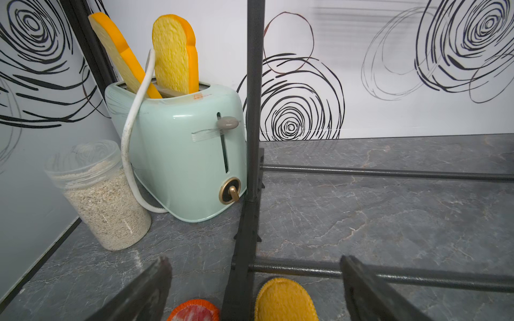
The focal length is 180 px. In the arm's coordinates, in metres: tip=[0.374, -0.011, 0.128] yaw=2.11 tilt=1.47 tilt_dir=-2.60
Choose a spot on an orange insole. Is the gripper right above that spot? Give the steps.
Orange insole: pixel (285, 300)
Where the gripper would land: below the picture
Gap right in the picture: about 0.031 m
Gap up in the picture: about 0.032 m
Picture right, in the arm's axes = (cos(yaw), sin(yaw)) = (cos(2.11), sin(2.11)) = (-0.513, 0.858)
Picture up, in the arm's axes = (-sin(yaw), cos(yaw)) = (-0.858, -0.513)
Move = gap right * picture right + gap up * picture up = 0.031 * (-0.513, 0.858) + 0.032 * (-0.858, -0.513) = (-0.043, 0.010) m
Goal = tip + move = (0.374, -0.011) + (-0.043, 0.010) = (0.331, -0.001) m
Distance to move = sqrt((-0.043)^2 + 0.010^2) = 0.044 m
Lined up (within 0.02 m)? 0.044 >= 0.02, so no
